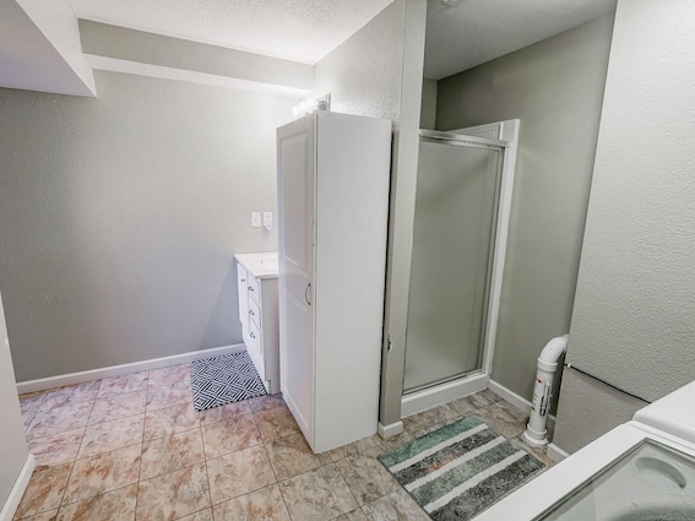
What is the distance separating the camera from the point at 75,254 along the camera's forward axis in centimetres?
263

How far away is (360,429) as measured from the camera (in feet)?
6.91

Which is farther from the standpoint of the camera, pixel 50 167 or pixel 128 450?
pixel 50 167

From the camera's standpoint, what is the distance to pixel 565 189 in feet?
6.83

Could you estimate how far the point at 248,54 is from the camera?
8.48 feet

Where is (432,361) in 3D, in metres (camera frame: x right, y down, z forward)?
(0.60, 0.71, 2.43)

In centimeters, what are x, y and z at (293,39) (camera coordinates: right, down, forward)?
(-35, -146, 232)

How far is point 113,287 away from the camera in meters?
2.77

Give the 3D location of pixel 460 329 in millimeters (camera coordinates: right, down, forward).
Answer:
(828, 501, 2516)

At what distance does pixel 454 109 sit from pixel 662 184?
1749 mm

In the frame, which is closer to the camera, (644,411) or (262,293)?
(644,411)

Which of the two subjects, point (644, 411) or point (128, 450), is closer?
point (644, 411)

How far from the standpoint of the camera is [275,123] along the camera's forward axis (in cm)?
304

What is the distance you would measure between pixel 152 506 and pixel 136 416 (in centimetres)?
85

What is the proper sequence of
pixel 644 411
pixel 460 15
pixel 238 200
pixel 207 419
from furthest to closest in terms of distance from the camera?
pixel 238 200
pixel 207 419
pixel 460 15
pixel 644 411

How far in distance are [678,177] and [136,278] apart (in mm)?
3377

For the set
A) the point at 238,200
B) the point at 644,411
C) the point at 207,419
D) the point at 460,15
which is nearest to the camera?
the point at 644,411

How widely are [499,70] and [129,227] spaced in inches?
117

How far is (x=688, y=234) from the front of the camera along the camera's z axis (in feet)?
4.42

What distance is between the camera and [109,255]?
2721 millimetres

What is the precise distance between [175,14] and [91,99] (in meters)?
0.95

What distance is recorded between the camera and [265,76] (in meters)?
2.65

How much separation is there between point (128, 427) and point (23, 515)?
624mm
